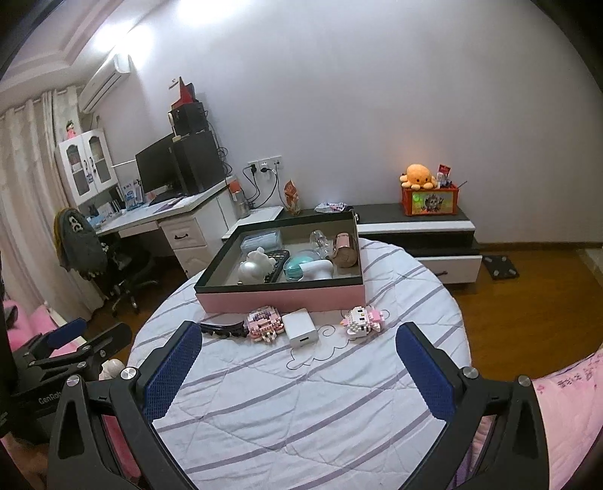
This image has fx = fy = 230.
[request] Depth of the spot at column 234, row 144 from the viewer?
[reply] ~140.4 cm
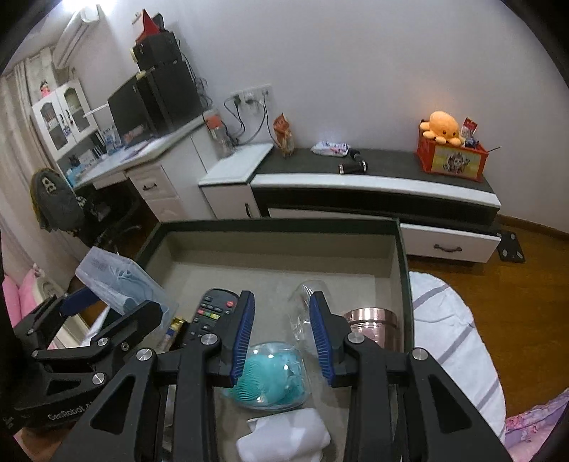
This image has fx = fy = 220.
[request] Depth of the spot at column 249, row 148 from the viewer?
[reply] ~118.6 cm
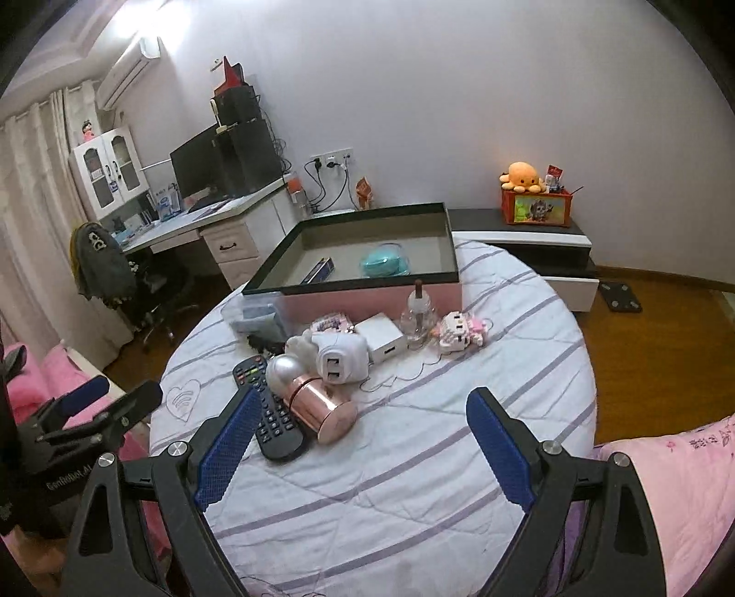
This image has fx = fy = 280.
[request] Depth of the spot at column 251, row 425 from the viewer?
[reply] ~10.0 cm
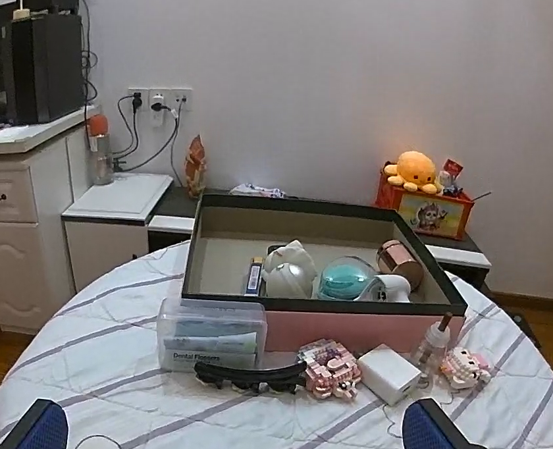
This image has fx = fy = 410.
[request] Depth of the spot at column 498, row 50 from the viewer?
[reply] ~132.9 cm
